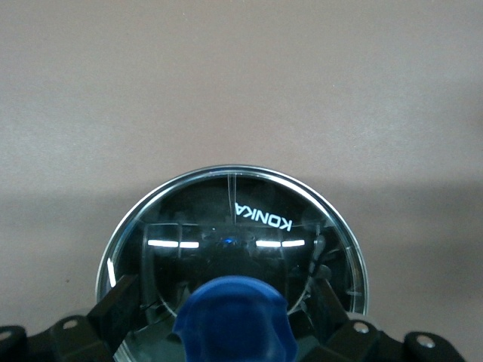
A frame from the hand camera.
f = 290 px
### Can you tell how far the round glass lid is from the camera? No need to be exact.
7 inches

